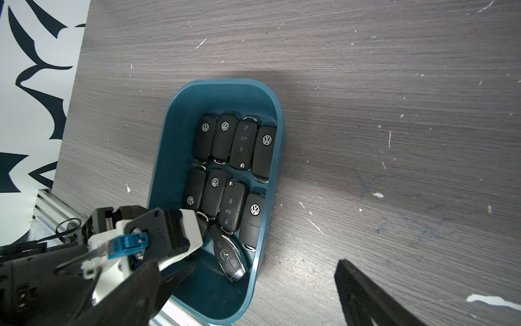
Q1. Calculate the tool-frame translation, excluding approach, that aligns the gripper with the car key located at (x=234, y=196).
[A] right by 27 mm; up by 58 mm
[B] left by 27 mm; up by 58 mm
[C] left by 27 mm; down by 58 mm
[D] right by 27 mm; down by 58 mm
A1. C

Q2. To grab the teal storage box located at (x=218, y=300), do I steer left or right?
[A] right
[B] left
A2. B

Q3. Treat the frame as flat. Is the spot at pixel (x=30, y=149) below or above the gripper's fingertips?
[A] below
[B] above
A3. B

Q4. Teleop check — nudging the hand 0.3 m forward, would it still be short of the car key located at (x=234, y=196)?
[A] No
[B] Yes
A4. A

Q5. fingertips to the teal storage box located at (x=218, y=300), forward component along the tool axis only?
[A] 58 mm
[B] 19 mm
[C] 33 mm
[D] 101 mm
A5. A

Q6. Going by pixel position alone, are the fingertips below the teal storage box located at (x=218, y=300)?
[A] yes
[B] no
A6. B

